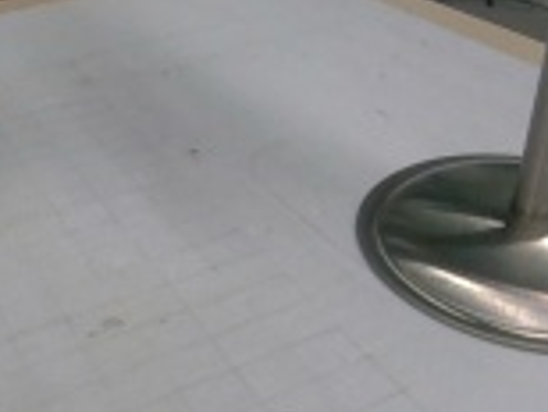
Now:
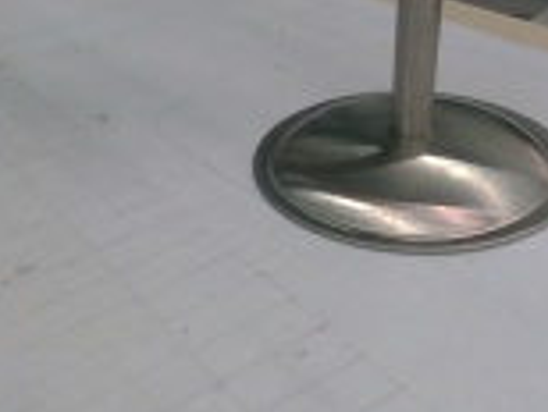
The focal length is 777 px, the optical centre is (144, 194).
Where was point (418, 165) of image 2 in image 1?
[542, 248]
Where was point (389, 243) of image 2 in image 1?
[509, 336]
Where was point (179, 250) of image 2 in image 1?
[278, 317]
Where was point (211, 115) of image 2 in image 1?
[309, 162]
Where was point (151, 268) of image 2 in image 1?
[248, 335]
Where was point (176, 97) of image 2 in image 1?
[270, 137]
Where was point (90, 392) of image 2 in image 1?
out of view
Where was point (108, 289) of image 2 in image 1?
[202, 355]
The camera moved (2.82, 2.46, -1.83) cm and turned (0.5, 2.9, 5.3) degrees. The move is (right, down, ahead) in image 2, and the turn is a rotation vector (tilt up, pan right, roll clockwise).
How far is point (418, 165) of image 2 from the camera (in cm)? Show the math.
Match in image 1: (542, 248)
Lens distortion: small
With the camera's turn undone = (542, 248) rotated by (-0.5, -2.9, -5.3) degrees = (497, 219)
Shift in x = 497 − 418 = 79 px
Pixels from centre = 497 − 144 = 353 px
Depth = (focal length × move right − pixels from centre × move ahead) / shift = (777 × 2.82 − 353 × (-1.83)) / 79 = (2191.14 − (-645.99)) / 79 = 2837.13 / 79 = 35.9 cm
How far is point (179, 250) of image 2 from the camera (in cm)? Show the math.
Match in image 1: (278, 317)
Lens distortion: small
With the camera's turn undone = (278, 317) rotated by (-0.5, -2.9, -5.3) degrees = (249, 312)
Shift in x = 249 − 179 = 70 px
Pixels from centre = 249 − 144 = 105 px
Depth = (focal length × move right − pixels from centre × move ahead) / shift = (777 × 2.82 − 105 × (-1.83)) / 70 = (2191.14 − (-192.15)) / 70 = 2383.29 / 70 = 34.0 cm
